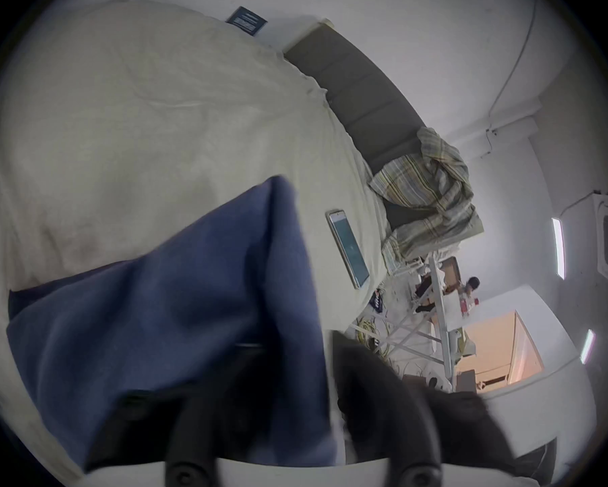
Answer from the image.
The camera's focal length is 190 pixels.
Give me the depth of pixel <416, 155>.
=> Around 49.2 centimetres
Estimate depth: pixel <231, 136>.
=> Around 22.8 centimetres
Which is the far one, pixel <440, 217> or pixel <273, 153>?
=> Pixel <440, 217>
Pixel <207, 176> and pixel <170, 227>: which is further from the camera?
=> Pixel <207, 176>
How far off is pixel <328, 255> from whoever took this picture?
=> Around 33.3 centimetres
